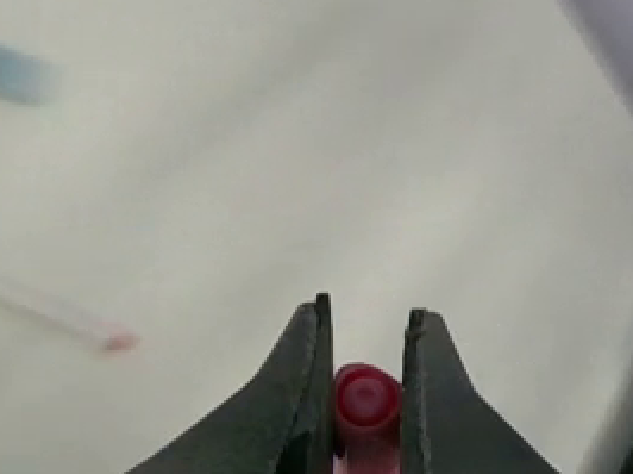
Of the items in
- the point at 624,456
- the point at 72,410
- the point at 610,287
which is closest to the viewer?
the point at 72,410

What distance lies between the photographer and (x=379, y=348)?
0.12 metres

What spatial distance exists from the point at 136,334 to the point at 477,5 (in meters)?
0.37

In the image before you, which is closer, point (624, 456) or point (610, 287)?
point (624, 456)

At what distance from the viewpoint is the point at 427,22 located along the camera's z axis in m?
0.64

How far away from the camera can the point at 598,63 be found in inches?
29.95

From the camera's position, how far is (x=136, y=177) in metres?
0.48

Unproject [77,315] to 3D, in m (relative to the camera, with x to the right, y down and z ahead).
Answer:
(-0.109, 0.036, 0.445)

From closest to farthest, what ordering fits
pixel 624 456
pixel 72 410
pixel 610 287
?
pixel 72 410 < pixel 624 456 < pixel 610 287

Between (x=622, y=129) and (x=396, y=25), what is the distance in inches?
9.78

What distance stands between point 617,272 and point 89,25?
43.2 cm

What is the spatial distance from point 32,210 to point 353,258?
0.19 metres

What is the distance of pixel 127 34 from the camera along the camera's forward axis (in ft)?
1.63

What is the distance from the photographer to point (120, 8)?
0.50 meters

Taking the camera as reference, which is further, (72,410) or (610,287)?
(610,287)

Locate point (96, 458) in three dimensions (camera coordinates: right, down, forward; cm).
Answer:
(-9.8, 9.9, 43.4)

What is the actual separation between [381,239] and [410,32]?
0.15 meters

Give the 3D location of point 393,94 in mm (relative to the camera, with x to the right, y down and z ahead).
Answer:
(51, -93, 605)

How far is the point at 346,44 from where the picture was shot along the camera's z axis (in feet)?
1.94

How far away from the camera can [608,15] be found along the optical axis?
2.657 ft

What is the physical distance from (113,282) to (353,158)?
0.18 meters

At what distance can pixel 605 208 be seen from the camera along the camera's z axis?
2.339ft
